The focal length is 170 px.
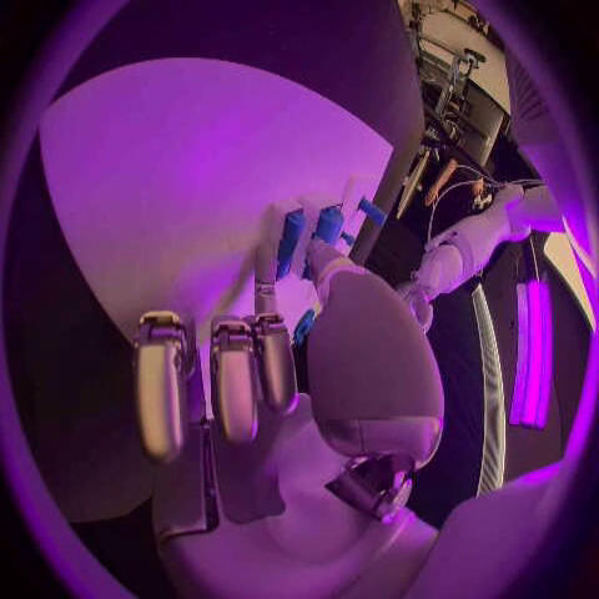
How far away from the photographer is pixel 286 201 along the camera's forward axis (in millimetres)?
119

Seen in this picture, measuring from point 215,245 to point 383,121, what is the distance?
24.3 centimetres

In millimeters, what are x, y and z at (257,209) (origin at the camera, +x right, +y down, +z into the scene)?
(-25, -47, 103)

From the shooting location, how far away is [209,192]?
0.072m

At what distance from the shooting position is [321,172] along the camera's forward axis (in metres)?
0.130

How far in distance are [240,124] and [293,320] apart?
0.869 ft

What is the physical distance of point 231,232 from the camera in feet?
0.320

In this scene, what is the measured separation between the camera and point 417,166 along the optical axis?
3.730 feet

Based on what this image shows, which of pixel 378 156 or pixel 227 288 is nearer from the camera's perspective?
pixel 227 288

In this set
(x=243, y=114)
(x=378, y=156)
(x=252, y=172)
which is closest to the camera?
(x=243, y=114)

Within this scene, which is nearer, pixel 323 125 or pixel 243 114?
pixel 243 114

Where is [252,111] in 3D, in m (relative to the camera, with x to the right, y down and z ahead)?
(-0.022, -0.075, 0.063)

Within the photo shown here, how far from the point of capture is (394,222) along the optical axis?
1.735 m

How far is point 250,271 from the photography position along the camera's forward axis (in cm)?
13.3

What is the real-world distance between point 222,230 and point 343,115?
126 millimetres

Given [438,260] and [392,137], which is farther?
[438,260]

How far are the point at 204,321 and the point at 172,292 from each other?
0.039 metres

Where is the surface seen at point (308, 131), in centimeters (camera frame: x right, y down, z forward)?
(0.9, -9.3, 9.5)

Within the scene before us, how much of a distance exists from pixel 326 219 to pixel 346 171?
0.071 m

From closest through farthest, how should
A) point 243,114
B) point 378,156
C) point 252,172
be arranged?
point 243,114
point 252,172
point 378,156

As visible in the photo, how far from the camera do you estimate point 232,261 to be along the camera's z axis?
0.111 meters

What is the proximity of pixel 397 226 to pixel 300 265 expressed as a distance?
2082 millimetres

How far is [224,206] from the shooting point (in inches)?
3.28
